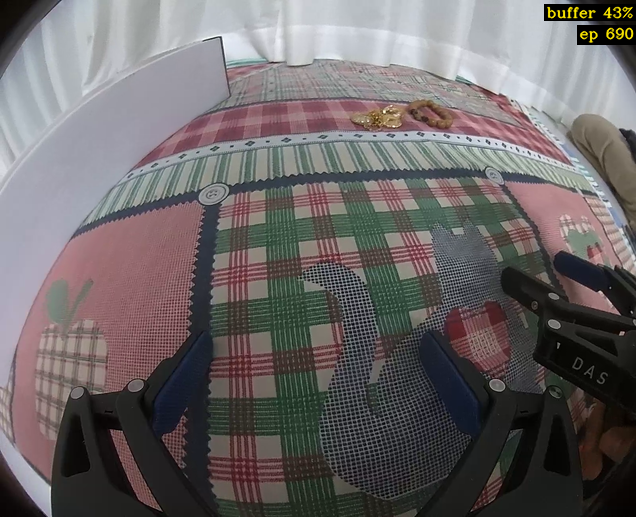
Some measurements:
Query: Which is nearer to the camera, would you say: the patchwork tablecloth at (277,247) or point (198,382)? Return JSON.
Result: {"answer": "point (198,382)"}
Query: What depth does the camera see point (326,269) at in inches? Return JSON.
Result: {"answer_in": 5.0}
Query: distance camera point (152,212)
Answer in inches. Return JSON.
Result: {"answer_in": 6.0}
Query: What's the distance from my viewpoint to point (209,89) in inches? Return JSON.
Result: {"answer_in": 9.2}
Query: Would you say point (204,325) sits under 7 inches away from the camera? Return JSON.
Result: {"answer": true}
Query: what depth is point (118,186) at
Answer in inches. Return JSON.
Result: {"answer_in": 7.0}
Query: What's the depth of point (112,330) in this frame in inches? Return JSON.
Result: {"answer_in": 4.1}
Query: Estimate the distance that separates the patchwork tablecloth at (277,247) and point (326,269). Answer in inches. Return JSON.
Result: {"answer_in": 1.2}
